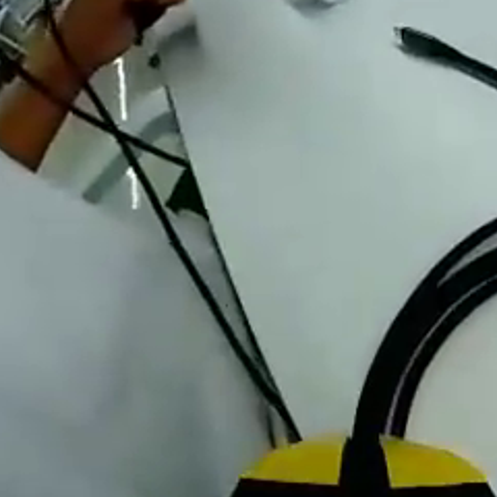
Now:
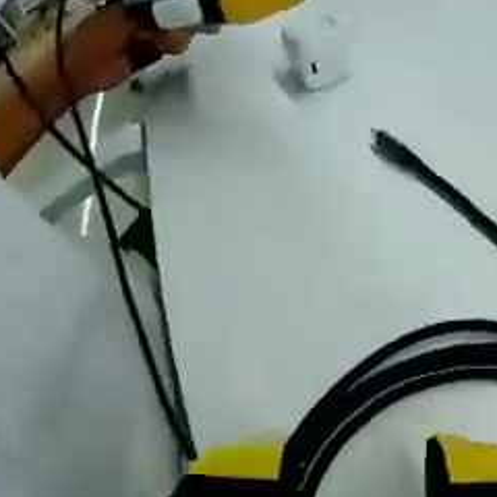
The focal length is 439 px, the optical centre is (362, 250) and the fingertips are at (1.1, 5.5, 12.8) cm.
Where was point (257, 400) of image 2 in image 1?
[334, 334]
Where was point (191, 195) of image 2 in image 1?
[225, 138]
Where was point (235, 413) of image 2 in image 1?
[314, 352]
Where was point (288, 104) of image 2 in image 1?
[307, 24]
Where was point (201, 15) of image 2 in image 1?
out of view
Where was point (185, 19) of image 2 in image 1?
out of view
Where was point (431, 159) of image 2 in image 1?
[464, 47]
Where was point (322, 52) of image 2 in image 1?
out of view
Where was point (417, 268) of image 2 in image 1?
[475, 159]
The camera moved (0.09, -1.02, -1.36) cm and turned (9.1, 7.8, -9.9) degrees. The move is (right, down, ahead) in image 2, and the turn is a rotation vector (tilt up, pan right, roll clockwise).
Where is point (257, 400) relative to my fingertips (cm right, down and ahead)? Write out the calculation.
In image 1: (334, 334)
Lens distortion: too large to triangulate
Depth by eye ≈ 15.3 cm
Right of the camera ≈ -3.9 cm
Down from the camera ≈ 5.6 cm
Offset = (right, down, depth) - fingertips = (-3.9, 5.6, 15.3) - (1.1, 5.5, 12.8) = (-5.0, 0.1, 2.5) cm
Would the fingertips close on that exact spot? no
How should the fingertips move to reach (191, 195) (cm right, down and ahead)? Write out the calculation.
In image 1: (225, 138)
Lens distortion: too large to triangulate
Depth by eye ≈ 22.7 cm
Right of the camera ≈ -9.4 cm
Down from the camera ≈ -3.0 cm
Offset = (right, down, depth) - fingertips = (-9.4, -3.0, 22.7) - (1.1, 5.5, 12.8) = (-10.5, -8.5, 9.9) cm
Would the fingertips close on that exact spot? no
